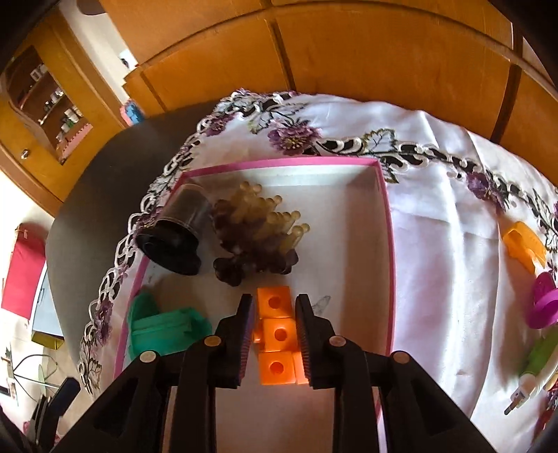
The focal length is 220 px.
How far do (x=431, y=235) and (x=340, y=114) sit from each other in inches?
7.46

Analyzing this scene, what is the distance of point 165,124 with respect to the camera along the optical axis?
39.8 centimetres

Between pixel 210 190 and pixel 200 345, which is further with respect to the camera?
pixel 210 190

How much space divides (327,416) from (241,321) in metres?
0.090

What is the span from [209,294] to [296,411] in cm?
11.0

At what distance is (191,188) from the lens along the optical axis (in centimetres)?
17.2

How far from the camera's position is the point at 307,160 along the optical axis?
163 millimetres

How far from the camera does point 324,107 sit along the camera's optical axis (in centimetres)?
24.5

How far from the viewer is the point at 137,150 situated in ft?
1.258

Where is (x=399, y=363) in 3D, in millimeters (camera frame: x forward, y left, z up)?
(61, -46, -45)

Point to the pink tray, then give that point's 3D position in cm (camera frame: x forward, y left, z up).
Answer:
(390, 258), at (11.4, -6.9, -0.9)

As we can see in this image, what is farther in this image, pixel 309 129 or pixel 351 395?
pixel 309 129

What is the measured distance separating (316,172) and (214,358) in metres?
0.152

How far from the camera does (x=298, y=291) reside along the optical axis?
0.146 m

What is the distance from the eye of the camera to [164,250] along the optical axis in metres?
0.153

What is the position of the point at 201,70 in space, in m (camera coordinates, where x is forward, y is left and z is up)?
(0.326, 0.154, 0.368)

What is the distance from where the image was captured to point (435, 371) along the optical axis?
3.79 inches

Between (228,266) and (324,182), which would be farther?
(324,182)
